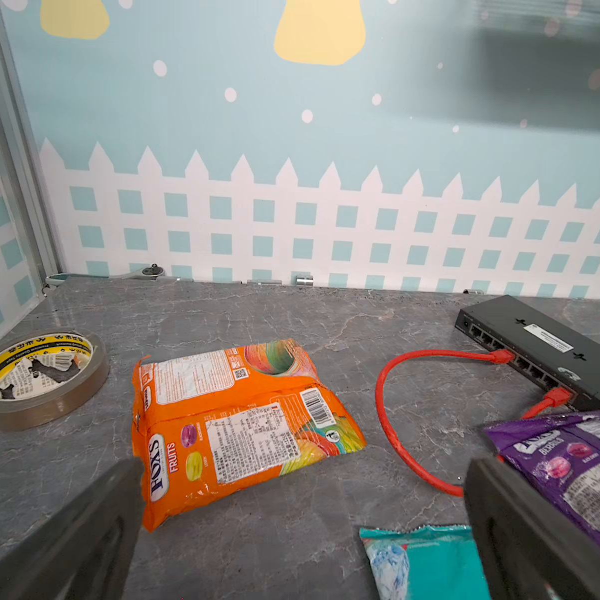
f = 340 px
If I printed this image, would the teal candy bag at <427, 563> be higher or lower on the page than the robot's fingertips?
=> In the image, the teal candy bag at <427, 563> appears lower than the robot's fingertips.
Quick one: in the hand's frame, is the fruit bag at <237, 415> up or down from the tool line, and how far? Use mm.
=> You'd move 113 millimeters down.
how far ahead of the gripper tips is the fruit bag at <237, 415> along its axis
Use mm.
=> About 131 millimeters.
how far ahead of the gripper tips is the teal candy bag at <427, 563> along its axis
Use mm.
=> About 42 millimeters.
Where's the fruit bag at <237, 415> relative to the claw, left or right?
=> Left, no doubt.
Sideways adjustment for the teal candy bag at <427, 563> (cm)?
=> From here, 7.2 centimeters right.
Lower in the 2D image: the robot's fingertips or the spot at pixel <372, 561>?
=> In the 2D image, the spot at pixel <372, 561> appears lower than the robot's fingertips.
